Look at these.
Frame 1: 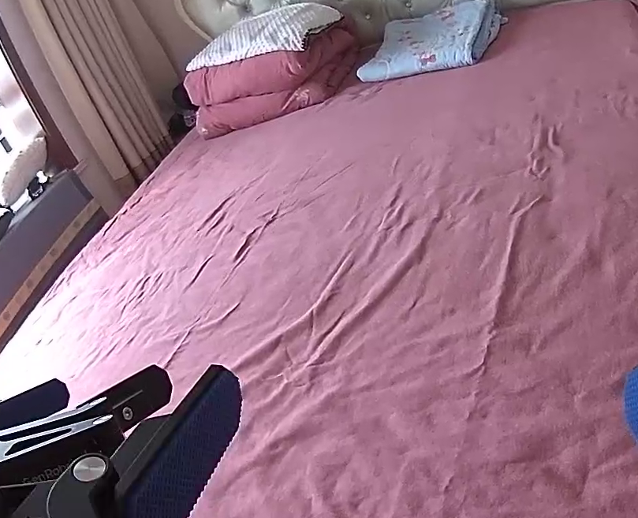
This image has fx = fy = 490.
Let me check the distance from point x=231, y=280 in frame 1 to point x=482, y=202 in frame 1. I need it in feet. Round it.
2
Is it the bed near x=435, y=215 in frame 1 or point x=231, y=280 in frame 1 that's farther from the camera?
point x=231, y=280 in frame 1
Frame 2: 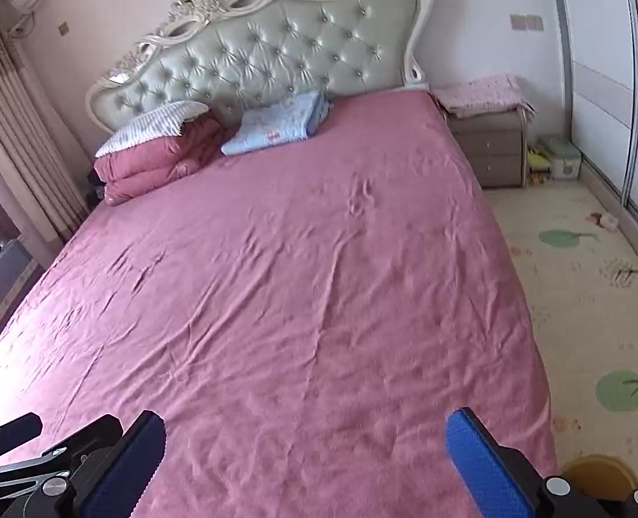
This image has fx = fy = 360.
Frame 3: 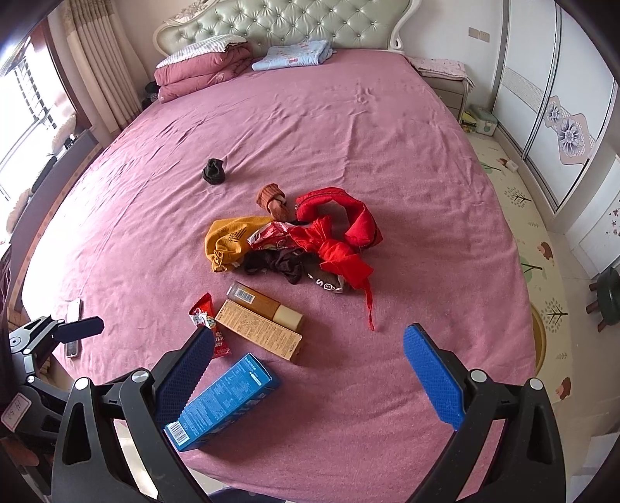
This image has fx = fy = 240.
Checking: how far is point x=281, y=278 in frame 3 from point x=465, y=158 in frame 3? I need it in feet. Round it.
2
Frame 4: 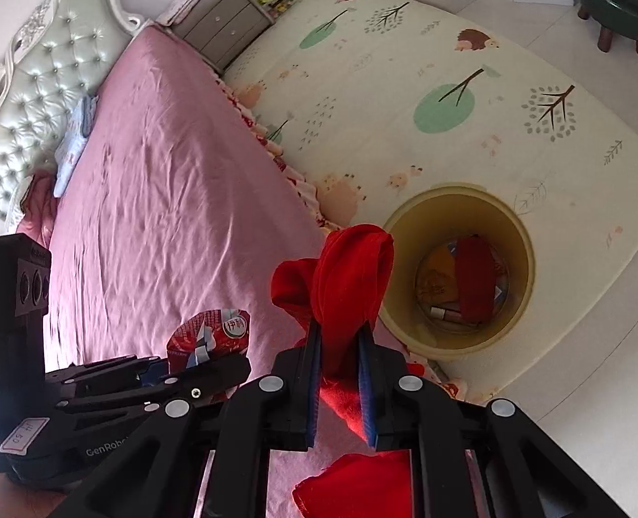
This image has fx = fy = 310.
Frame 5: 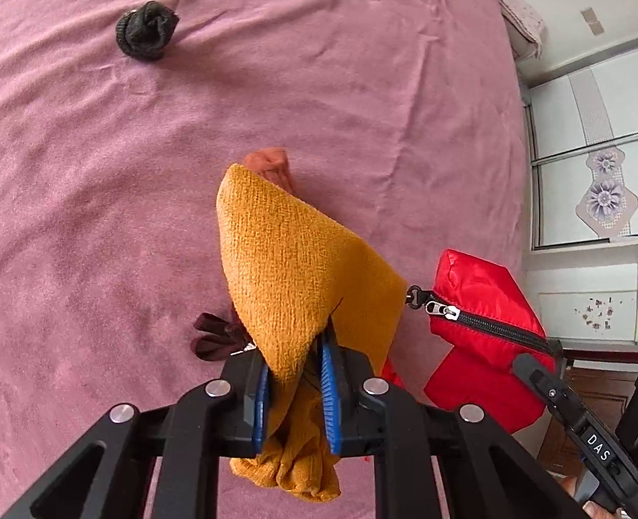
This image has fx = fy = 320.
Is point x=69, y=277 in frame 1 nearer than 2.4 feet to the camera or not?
no
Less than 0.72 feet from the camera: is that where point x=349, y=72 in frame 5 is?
no
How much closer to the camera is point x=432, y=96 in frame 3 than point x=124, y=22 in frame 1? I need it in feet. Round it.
5
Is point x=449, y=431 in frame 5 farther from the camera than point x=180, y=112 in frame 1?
no
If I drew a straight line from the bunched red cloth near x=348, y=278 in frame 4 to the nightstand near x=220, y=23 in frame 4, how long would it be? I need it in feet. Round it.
6
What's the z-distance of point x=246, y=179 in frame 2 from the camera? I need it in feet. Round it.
4
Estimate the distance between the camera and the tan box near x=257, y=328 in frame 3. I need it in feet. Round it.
1
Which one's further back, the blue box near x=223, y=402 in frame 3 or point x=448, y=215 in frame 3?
point x=448, y=215 in frame 3
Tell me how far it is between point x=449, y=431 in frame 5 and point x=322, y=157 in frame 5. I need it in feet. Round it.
1
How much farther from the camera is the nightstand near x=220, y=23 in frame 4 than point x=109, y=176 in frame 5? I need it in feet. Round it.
3
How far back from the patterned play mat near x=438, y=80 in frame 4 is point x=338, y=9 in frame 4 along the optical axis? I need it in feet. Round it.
1
